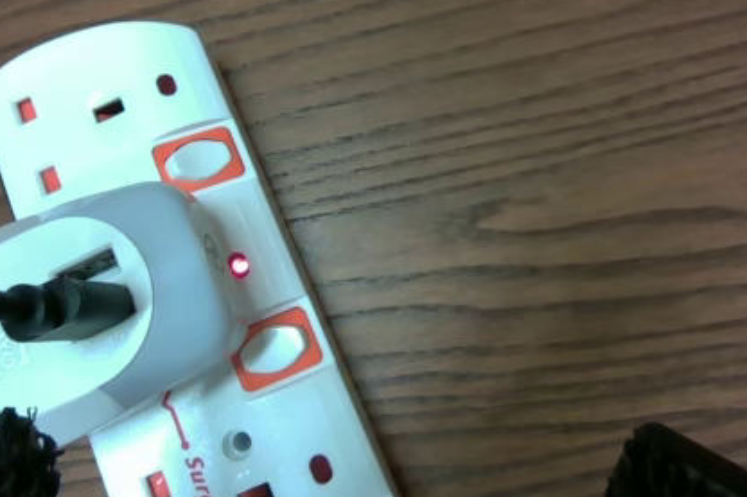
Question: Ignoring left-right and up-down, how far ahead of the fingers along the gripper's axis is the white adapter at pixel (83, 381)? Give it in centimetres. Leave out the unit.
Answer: 2.0

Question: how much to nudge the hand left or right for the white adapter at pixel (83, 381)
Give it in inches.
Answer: left 2.0

